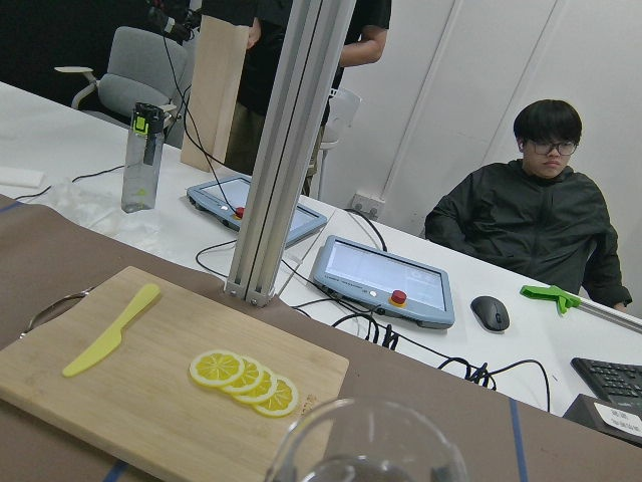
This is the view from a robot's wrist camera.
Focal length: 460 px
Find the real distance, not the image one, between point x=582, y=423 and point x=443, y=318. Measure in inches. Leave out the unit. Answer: 11
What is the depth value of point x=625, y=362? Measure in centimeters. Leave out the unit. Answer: 104
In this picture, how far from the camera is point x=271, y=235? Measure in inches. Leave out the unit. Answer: 24
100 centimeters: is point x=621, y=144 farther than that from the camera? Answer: yes
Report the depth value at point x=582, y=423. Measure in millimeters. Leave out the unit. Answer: 729
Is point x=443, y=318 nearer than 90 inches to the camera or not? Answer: yes
